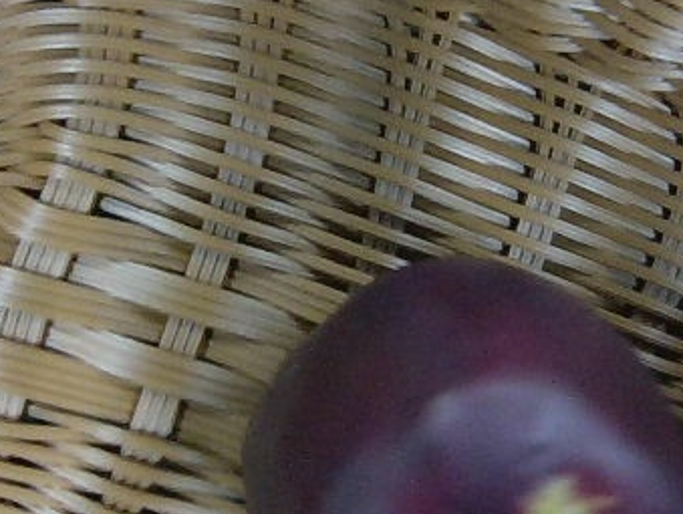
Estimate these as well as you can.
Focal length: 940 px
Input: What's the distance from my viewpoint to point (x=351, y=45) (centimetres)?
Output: 19.5
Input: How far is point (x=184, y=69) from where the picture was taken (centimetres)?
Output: 19.5
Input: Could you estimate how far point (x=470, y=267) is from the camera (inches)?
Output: 6.5
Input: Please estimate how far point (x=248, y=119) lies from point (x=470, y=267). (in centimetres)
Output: 5.9
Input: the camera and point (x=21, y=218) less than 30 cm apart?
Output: Yes.
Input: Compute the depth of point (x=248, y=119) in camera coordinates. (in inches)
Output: 7.7
